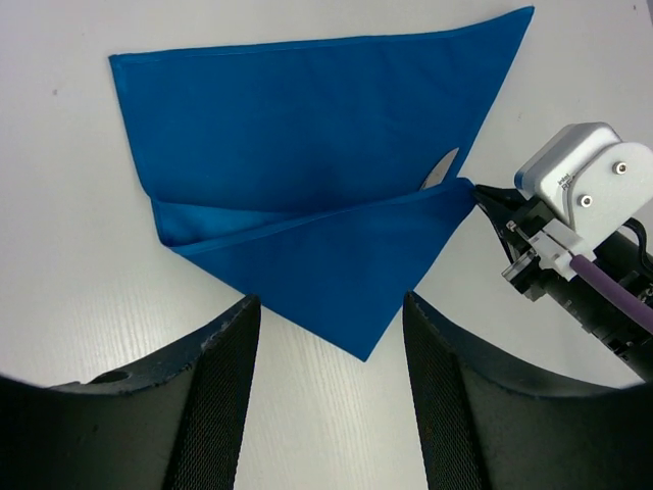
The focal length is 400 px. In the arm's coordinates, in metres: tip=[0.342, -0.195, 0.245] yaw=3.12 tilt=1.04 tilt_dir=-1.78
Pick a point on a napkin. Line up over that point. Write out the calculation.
Napkin: pixel (306, 153)
Going straight down, the gripper lands at: (252, 297)
Gap right in the picture: about 0.049 m
Gap up in the picture: about 0.140 m
Picture right, in the arm's axes = (cos(yaw), sin(yaw)) = (cos(3.12), sin(3.12)) = (-1.000, 0.022)
Picture up, in the arm's axes = (-sin(yaw), cos(yaw)) = (-0.022, -1.000)
Move = gap right * picture right + gap up * picture up = 0.049 * (-1.000, 0.022) + 0.140 * (-0.022, -1.000) = (-0.052, -0.139) m
Target = tip + move = (0.342, -0.195) + (-0.052, -0.139) = (0.290, -0.334) m
Distance to move = sqrt((-0.052)^2 + (-0.139)^2) = 0.148 m
Lined up already (within 0.02 m)? 0.148 >= 0.02, so no
